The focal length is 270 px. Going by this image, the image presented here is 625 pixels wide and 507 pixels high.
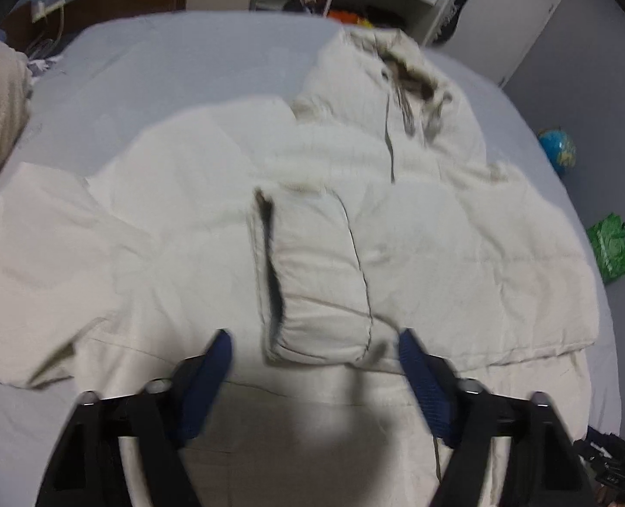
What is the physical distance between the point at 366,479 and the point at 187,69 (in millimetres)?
532

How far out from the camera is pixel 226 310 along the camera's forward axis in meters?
0.149

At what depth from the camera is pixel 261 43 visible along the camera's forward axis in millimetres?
397

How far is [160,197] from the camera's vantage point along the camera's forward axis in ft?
0.548

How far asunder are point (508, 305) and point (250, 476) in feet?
0.831

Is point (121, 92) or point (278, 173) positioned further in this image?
point (121, 92)

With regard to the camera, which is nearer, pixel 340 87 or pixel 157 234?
pixel 157 234

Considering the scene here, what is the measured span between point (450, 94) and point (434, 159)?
104mm

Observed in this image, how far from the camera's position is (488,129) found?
0.424 metres

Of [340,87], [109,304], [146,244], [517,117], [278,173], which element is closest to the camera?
[109,304]

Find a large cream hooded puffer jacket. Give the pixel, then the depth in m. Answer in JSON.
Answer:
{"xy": [446, 233], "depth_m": 0.224}

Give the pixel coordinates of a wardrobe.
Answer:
(511, 21)

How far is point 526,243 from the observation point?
249 mm

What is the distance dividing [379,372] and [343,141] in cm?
19.9

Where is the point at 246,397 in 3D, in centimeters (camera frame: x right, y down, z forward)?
(-3.7, 7.8, 12.7)

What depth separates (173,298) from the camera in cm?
13.8

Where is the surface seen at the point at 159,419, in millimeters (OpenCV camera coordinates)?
(-42, 45, 54)

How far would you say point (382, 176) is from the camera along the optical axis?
0.234m

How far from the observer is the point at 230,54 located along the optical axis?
0.356m
